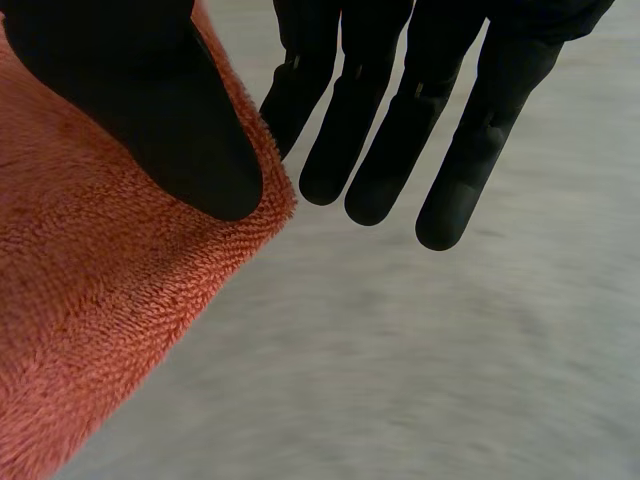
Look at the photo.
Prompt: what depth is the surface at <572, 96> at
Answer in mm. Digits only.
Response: 527

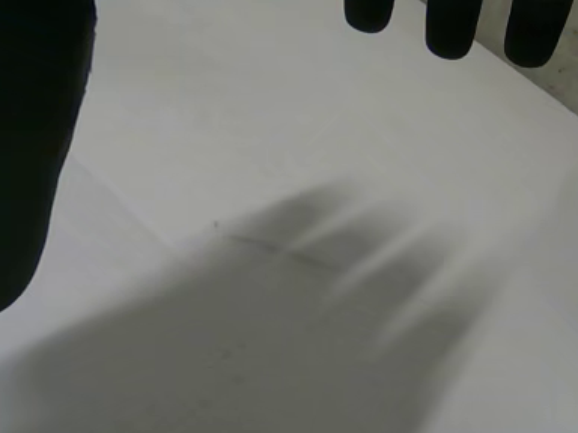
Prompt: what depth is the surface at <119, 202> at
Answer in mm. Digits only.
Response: 190

